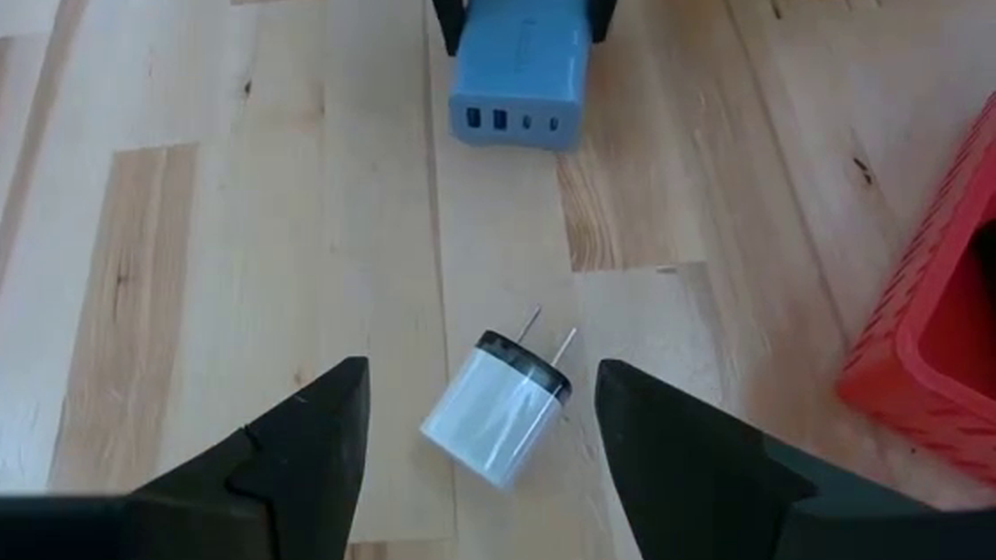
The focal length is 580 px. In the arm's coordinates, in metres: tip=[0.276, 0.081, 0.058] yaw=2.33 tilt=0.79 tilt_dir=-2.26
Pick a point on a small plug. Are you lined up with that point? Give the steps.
Small plug: pixel (497, 415)
Where the gripper would land if lowered straight down: (490, 424)
Offset right in the picture ≈ 0.002 m
Offset up in the picture ≈ 0.002 m
Picture right, in the arm's axes = (cos(yaw), sin(yaw)) = (cos(2.33), sin(2.33)) = (-0.688, 0.725)
Picture up, in the arm's axes = (-sin(yaw), cos(yaw)) = (-0.725, -0.688)
Move = offset right · picture right + offset up · picture up = 0.002 · (-0.688, 0.725) + 0.002 · (-0.725, -0.688) = (-0.003, 0.000) m
New position = tip + move = (0.276, 0.081) + (-0.003, 0.000) = (0.273, 0.081) m
Length of the move = √((-0.003)² + 0.000²) = 0.003 m
Lined up (within 0.02 m)? 0.003 < 0.02, so yes
